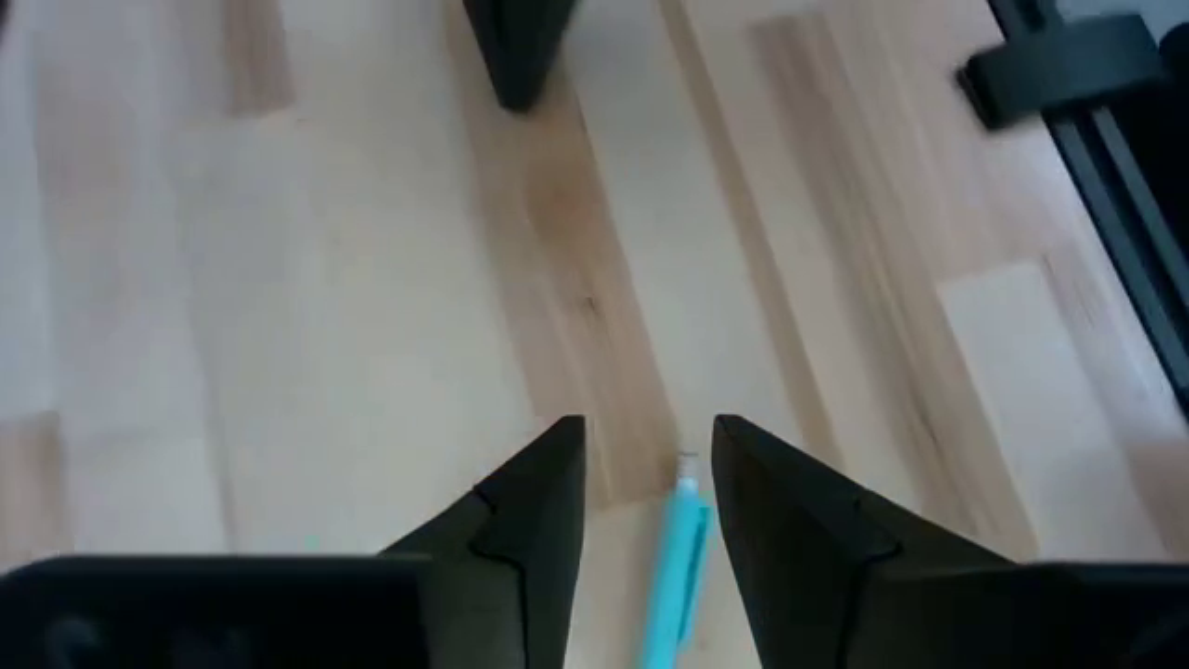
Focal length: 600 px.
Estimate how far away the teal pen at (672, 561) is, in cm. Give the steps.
Physical span ≈ 1.3 cm
Endpoints: (656, 559), (702, 567)
Apparent span = √((702 - 656)² + (567 - 559)²) = 47 px
Depth = focal length · physical span / apparent span = 600 · 1.3 / 47 = 16.6 cm
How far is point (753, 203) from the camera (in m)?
0.184
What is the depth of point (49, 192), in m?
0.190
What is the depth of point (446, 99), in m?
0.193
